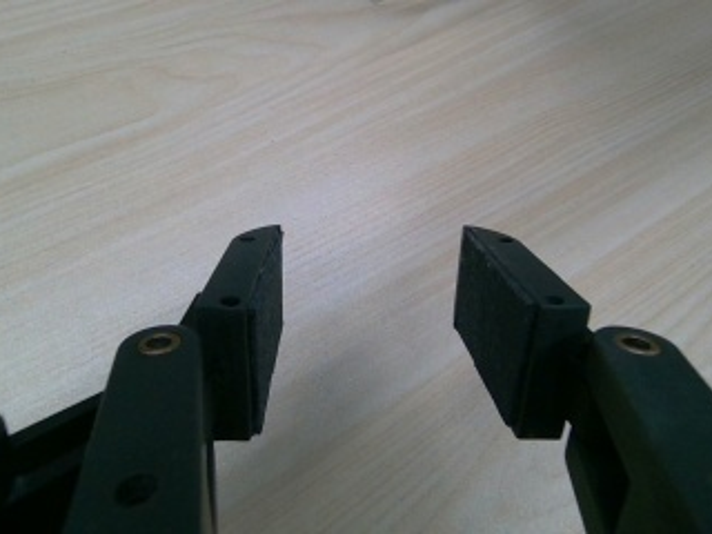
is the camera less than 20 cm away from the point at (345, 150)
Yes

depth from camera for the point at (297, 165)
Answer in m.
I'd say 0.165 m.

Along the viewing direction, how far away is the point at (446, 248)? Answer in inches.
Close to 6.2 in.

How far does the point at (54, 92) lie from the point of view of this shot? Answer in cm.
It's 16.6 cm away.

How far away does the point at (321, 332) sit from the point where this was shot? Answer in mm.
I'd say 137 mm.

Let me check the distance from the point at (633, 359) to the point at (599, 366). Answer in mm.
I get 4 mm.

